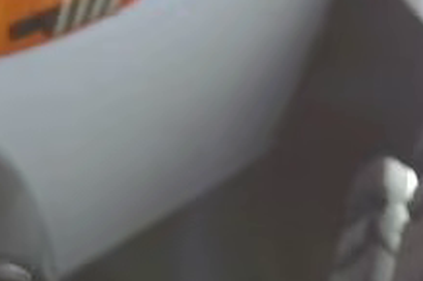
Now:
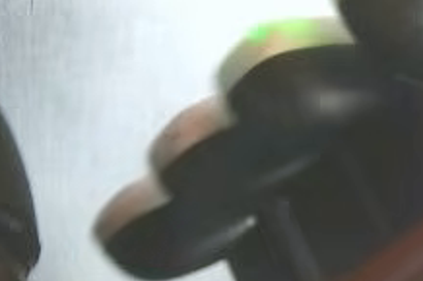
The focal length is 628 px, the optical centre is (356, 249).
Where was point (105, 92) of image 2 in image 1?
out of view
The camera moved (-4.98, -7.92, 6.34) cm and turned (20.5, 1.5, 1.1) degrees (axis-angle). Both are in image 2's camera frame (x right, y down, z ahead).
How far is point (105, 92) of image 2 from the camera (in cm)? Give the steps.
Match in image 1: out of view, so can't triangulate
Depth ≈ 15.0 cm
